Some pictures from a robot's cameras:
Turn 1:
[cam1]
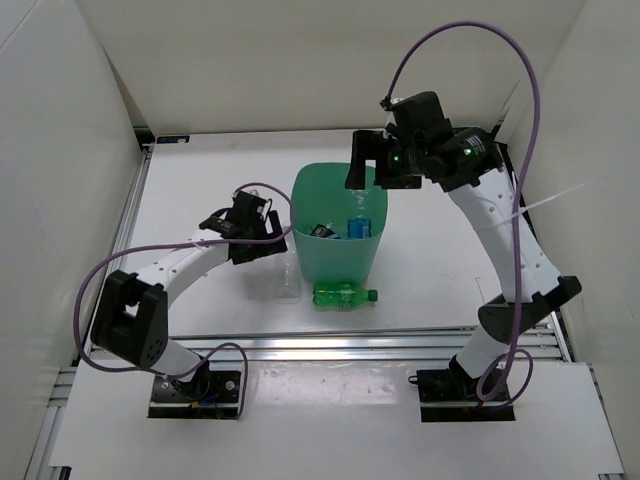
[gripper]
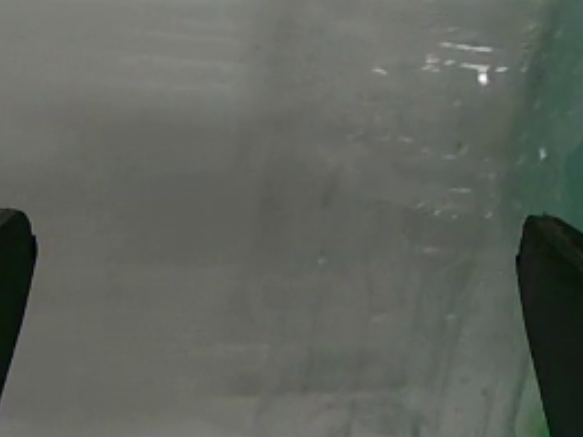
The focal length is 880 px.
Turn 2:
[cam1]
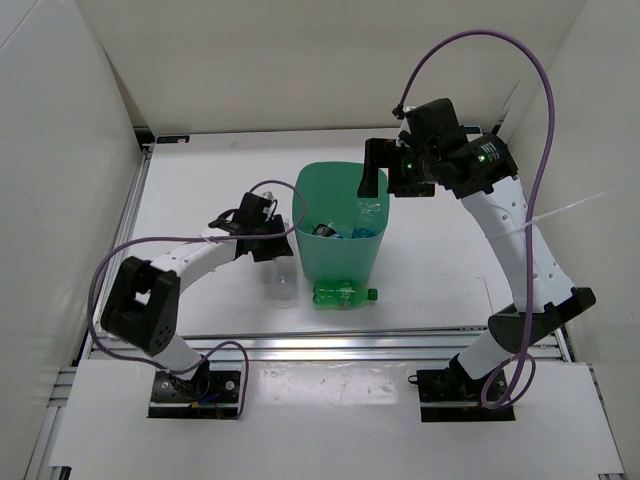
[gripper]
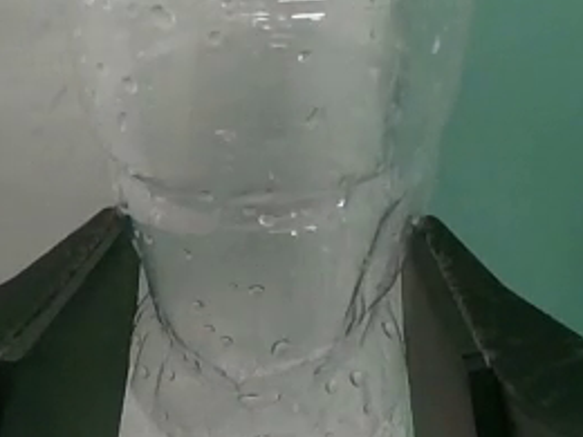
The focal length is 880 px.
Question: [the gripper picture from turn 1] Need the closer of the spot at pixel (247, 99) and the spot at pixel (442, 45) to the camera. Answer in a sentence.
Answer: That would be the spot at pixel (442, 45).

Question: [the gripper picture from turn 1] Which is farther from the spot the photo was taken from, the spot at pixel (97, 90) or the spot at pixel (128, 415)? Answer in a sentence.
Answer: The spot at pixel (128, 415), it's more distant.

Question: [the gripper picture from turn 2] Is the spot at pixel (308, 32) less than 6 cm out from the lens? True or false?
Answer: false

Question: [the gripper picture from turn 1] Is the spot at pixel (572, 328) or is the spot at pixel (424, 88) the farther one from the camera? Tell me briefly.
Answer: Farther: the spot at pixel (424, 88)

